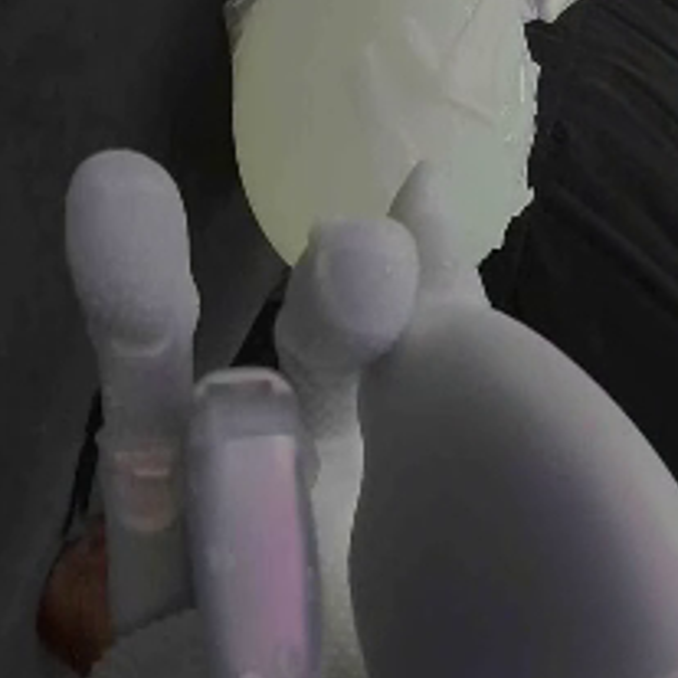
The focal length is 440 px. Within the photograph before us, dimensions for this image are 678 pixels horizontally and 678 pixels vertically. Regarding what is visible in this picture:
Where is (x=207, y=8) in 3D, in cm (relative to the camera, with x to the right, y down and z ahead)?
(-6.6, -12.0, 18.2)

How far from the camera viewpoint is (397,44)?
0.152 metres

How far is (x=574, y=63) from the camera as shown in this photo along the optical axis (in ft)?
4.021

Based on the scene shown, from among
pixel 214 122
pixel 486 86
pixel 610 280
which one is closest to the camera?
pixel 486 86

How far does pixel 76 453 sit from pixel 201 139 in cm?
15.6

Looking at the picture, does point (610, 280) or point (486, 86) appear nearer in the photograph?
point (486, 86)

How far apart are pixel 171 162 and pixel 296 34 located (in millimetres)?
88

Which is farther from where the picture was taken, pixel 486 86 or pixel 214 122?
pixel 214 122

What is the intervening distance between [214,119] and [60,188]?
0.101 meters

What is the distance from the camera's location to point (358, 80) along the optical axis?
0.158 meters

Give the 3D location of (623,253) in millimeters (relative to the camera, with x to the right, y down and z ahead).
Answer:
(716, -180, 951)

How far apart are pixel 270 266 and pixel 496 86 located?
28.4 cm

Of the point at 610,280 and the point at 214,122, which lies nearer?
the point at 214,122

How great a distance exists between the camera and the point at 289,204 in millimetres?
192

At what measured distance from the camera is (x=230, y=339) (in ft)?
1.317

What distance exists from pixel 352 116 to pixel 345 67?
0.016 m

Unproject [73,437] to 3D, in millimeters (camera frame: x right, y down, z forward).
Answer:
(-149, 42, 225)

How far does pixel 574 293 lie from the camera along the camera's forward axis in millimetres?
895

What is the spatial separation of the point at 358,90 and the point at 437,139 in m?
0.034

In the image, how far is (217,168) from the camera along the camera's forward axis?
0.846 feet

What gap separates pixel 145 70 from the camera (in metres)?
0.168

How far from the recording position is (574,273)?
0.913 meters

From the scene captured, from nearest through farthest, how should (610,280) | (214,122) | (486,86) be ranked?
(486,86) → (214,122) → (610,280)
